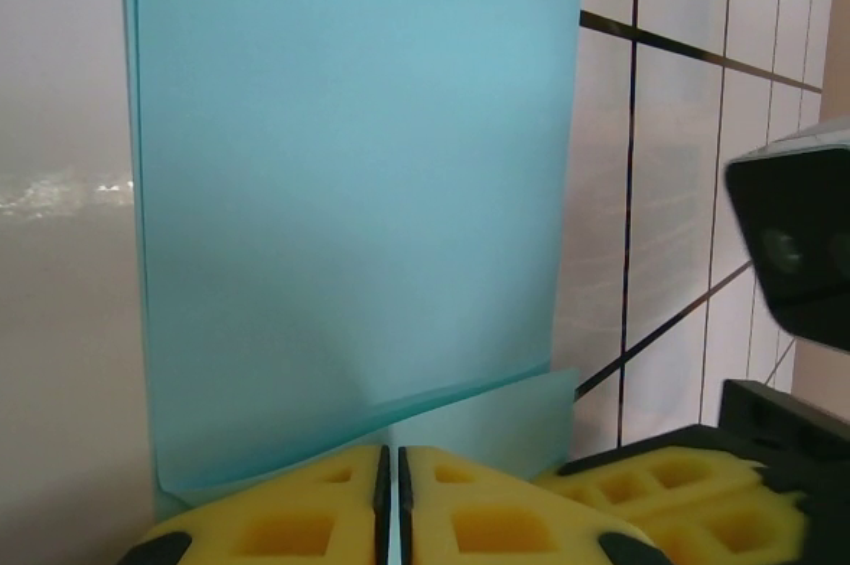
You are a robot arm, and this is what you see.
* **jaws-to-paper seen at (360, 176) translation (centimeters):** left by 1, up by 4, forward by 2
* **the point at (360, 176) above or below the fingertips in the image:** above
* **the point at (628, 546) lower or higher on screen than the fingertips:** lower
